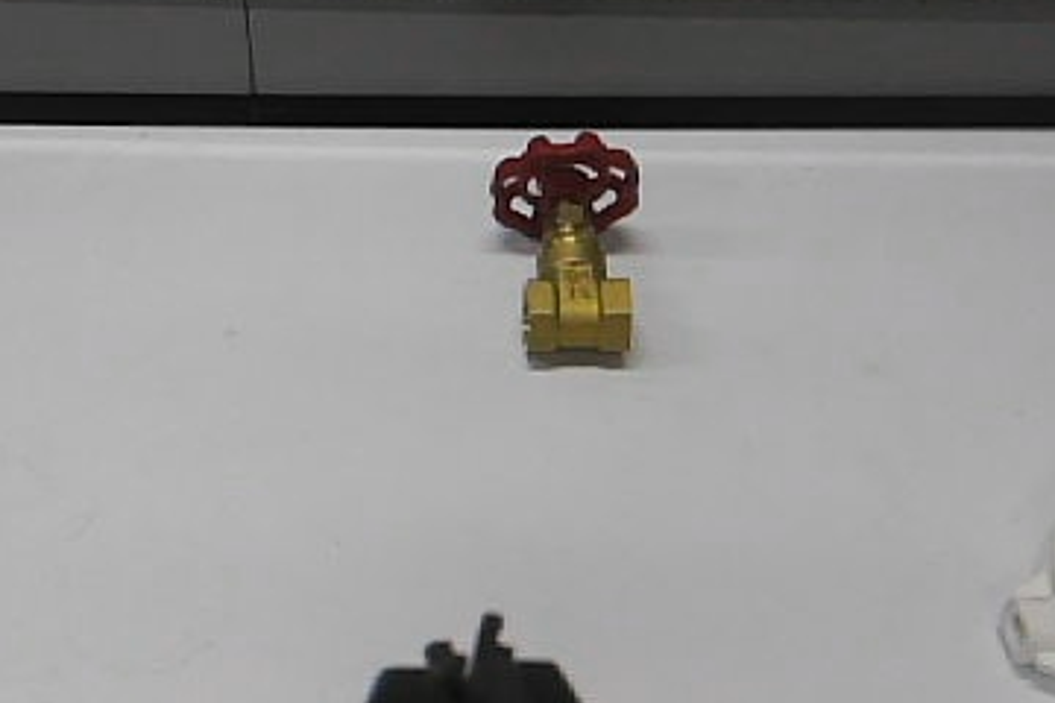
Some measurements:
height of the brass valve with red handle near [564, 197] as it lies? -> 3.9 cm.
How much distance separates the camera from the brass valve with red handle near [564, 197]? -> 49.4 cm.
